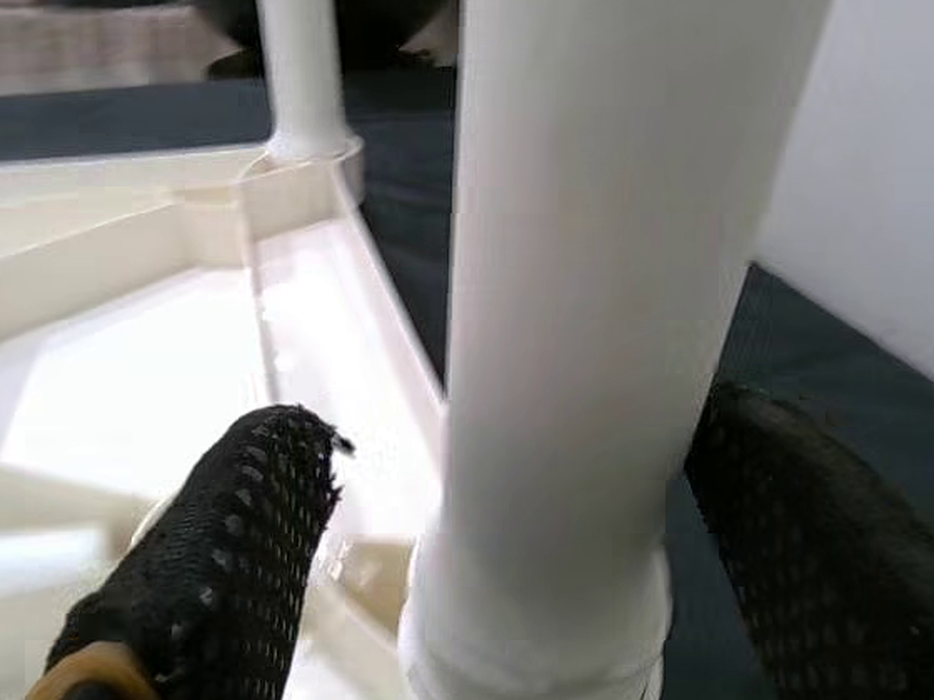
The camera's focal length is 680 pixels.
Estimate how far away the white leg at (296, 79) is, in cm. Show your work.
Real span ≈ 3.7 cm
Endpoints: (267, 81), (338, 77)
Span in pixels = √((338 - 267)² + (81 - 77)²) = 71 px
Distance from the camera = focal length × real span / span in pixels = 680 × 3.7 / 71 = 35.4 cm
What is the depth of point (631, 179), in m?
0.058
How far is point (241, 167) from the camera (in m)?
0.349
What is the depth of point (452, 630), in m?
0.094
